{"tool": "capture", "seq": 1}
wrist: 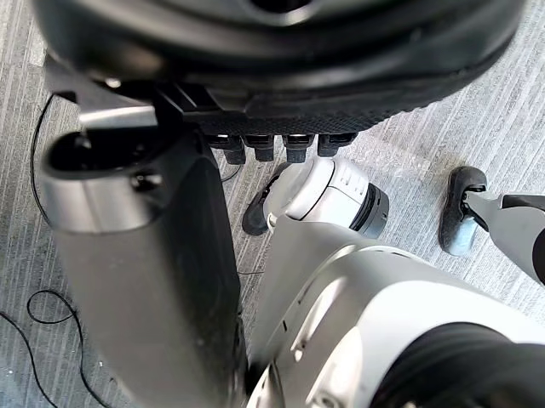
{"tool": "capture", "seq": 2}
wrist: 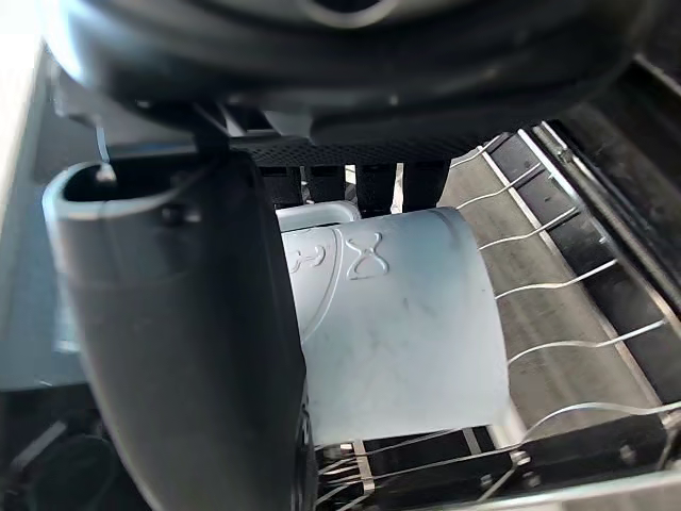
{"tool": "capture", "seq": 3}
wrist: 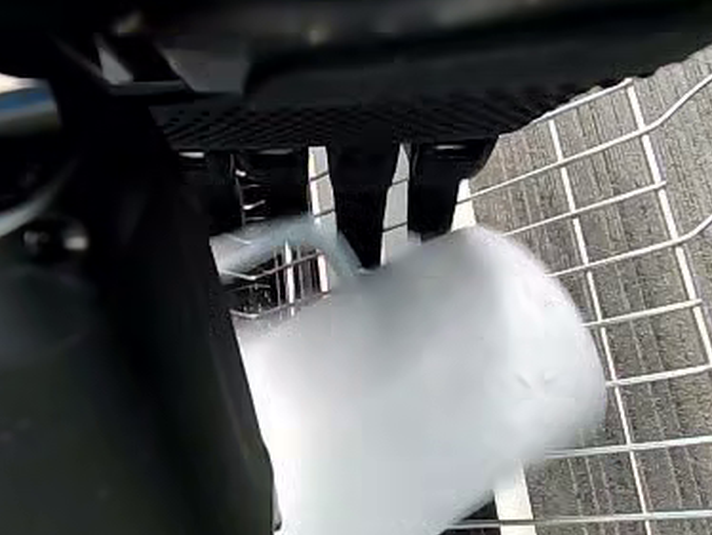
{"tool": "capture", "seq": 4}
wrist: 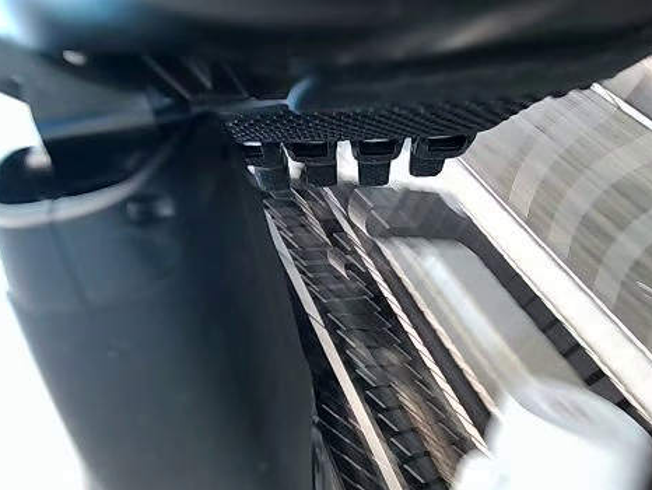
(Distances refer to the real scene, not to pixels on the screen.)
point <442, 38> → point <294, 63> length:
1.7 centimetres
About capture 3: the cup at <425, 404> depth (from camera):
14.1 centimetres
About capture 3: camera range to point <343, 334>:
14.3 centimetres
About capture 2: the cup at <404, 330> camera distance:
8.6 centimetres
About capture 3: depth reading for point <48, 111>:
4.8 centimetres
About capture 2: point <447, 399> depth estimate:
8.6 centimetres
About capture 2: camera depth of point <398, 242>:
9.5 centimetres
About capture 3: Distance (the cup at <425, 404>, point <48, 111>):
11.3 centimetres
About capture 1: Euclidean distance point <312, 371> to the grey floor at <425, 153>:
61.8 centimetres
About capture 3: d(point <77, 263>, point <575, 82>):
5.5 centimetres
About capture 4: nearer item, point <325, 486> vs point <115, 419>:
Point <115, 419>
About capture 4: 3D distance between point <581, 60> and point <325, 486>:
8.2 centimetres
